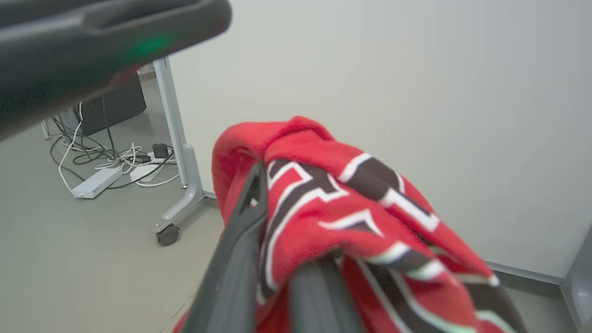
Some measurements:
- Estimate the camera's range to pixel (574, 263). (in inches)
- Approx. 22.8 in
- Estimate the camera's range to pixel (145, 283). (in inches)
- Approx. 28.2 in
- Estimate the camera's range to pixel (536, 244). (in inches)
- Approx. 23.4 in
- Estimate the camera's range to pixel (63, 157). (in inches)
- Approx. 54.0 in
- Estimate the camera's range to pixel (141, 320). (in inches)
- Approx. 24.6 in
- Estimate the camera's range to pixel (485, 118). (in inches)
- Approx. 20.8 in
